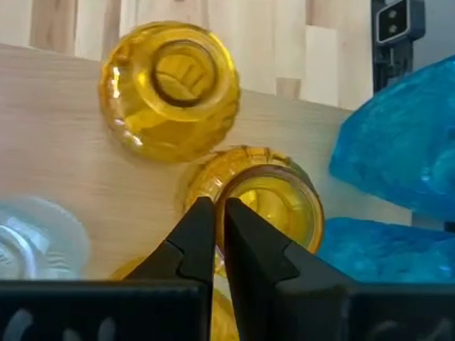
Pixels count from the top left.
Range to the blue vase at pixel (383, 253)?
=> I'd estimate 17.0 centimetres.
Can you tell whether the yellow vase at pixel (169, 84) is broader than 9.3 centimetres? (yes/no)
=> no
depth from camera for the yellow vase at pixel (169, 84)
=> 12.2 centimetres from the camera.
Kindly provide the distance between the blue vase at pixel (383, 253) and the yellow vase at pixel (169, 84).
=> ~13.7 centimetres
